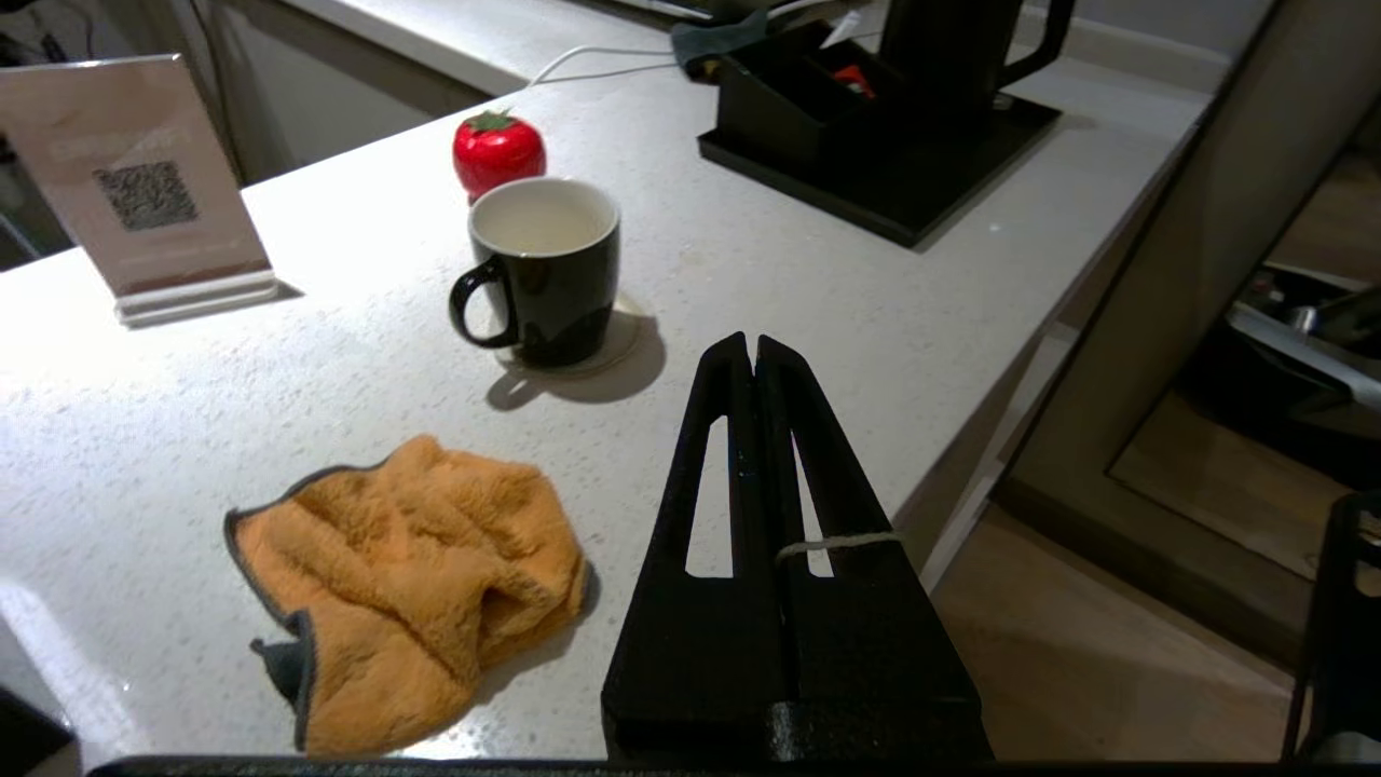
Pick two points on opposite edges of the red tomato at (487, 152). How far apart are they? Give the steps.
Physical size ~ 7.2 cm
Edge pixels: (454, 166), (537, 134)
Size in the image = sqrt((537 - 454)**2 + (166 - 134)**2) = 89 px
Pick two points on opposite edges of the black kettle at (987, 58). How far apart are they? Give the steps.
Physical size ~ 18.2 cm
Edge pixels: (882, 58), (1055, 58)
Size in the image = 1055 - 882 = 173 px
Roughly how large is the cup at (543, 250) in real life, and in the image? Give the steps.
Physical size ~ 11.6 cm
Edge pixels: (518, 357), (560, 179)
Size in the image = sqrt((560 - 518)**2 + (357 - 179)**2) = 183 px
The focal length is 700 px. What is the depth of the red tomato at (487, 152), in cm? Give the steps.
Depth = focal length * physical size / size in the image = 700 * 7.2 / 89 = 56.6 cm
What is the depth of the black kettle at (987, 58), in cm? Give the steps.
Depth = focal length * physical size / size in the image = 700 * 18.2 / 173 = 73.6 cm
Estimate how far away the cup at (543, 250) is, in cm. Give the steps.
Depth = focal length * physical size / size in the image = 700 * 11.6 / 183 = 44.4 cm
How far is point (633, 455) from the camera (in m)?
0.41
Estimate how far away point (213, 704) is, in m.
0.30
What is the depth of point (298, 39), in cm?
113.2
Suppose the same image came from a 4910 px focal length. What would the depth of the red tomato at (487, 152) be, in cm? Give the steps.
Depth = focal length * physical size / size in the image = 4910 * 7.2 / 89 = 397.2 cm
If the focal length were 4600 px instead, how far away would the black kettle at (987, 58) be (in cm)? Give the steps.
Depth = focal length * physical size / size in the image = 4600 * 18.2 / 173 = 483.9 cm
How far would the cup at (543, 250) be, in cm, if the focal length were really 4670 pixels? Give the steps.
Depth = focal length * physical size / size in the image = 4670 * 11.6 / 183 = 296.0 cm
